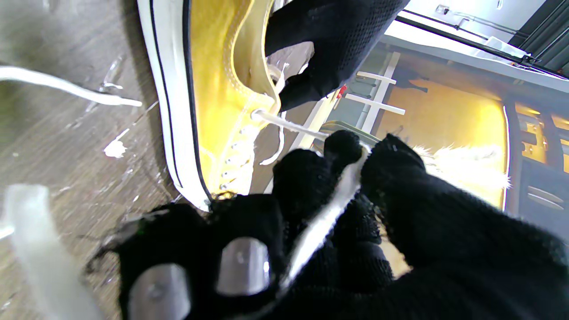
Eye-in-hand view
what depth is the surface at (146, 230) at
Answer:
Approx. 2.7 inches.
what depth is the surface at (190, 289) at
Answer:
Approx. 2.4 inches.
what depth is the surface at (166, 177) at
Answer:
Approx. 9.0 inches.
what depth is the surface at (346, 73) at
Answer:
Approx. 7.3 inches.
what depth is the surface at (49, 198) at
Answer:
Approx. 5.2 inches.
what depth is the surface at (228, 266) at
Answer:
Approx. 2.5 inches.
